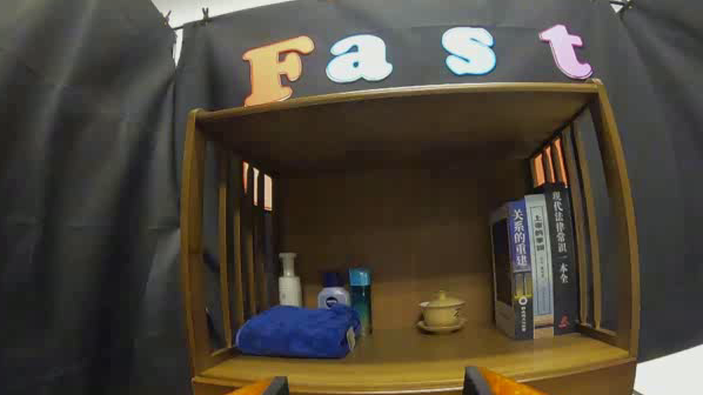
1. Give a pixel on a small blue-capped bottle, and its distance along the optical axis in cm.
<333, 293>, 82.5 centimetres
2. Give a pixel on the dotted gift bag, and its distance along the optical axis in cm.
dotted gift bag not visible
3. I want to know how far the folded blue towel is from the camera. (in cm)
around 67.6 centimetres
